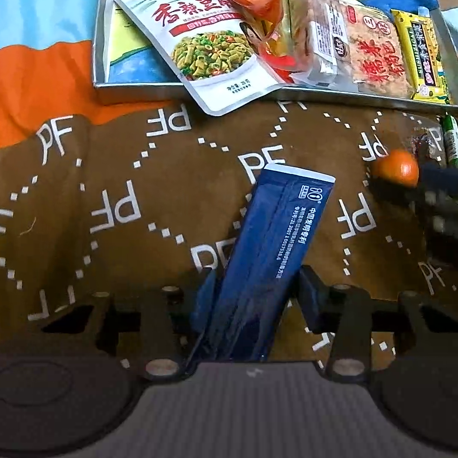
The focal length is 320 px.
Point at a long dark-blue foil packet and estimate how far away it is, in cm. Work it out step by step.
Location: (290, 197)
Endpoints: (231, 256), (294, 278)
Size in the image = √((294 - 231)² + (278 - 256)²) = 67 px
Real size ≈ 3.0 cm
Distance from the camera = focal length · real size / size in the image = 320 · 3.0 / 67 = 14.3 cm
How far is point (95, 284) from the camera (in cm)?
15.1
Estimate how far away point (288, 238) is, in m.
0.14
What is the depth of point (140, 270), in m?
0.16
